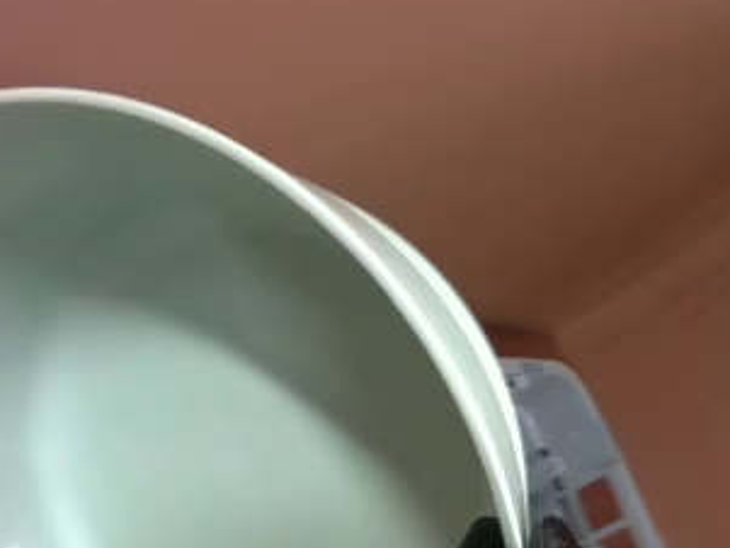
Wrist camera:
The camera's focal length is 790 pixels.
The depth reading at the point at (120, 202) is 135 mm.
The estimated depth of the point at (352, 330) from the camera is 135 mm.
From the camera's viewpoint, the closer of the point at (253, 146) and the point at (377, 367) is the point at (377, 367).
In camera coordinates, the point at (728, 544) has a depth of 578 mm.
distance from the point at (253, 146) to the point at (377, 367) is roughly 242 mm
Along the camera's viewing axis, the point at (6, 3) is 265 mm out.
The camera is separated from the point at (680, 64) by 422 mm.
